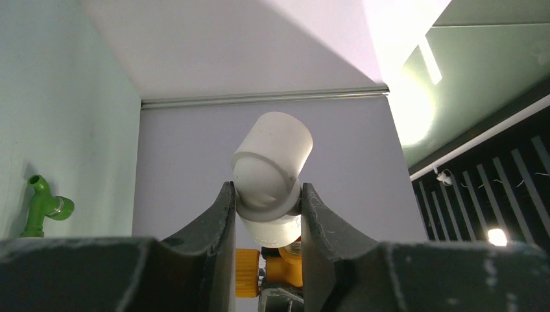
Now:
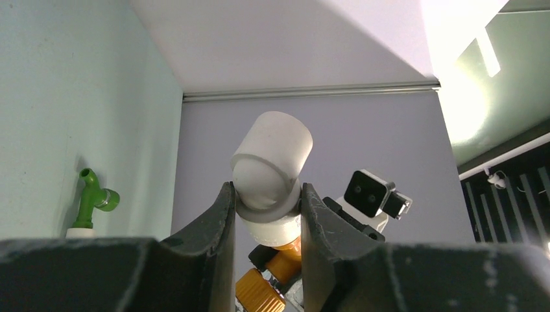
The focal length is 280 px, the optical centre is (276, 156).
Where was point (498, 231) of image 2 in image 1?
[448, 225]
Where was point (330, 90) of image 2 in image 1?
[289, 95]
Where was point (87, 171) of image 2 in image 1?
[37, 178]
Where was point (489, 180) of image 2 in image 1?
[438, 178]
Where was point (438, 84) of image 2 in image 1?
[387, 90]
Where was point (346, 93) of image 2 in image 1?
[304, 98]
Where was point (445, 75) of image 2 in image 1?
[393, 81]
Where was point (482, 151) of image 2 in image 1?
[430, 152]
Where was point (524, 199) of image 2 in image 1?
[467, 194]
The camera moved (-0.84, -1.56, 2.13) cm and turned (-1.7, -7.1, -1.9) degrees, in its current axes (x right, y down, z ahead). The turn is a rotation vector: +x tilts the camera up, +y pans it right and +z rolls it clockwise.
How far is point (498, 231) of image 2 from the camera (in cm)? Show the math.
Same point in image 1: (448, 225)
Lens distortion: small
Without the rotation = (448, 225) rotated by (1.7, 7.1, 1.9) degrees = (496, 229)
Shift in x = 496 - 498 = -2 px, too small to triangulate
Estimated depth ≈ 223.3 cm
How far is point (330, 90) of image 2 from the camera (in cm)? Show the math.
Same point in image 1: (289, 95)
Lens distortion: small
Without the rotation = (289, 95) rotated by (1.7, 7.1, 1.9) degrees = (327, 86)
Shift in y = 86 - 90 = -4 px, too small to triangulate
Estimated depth ≈ 105.0 cm
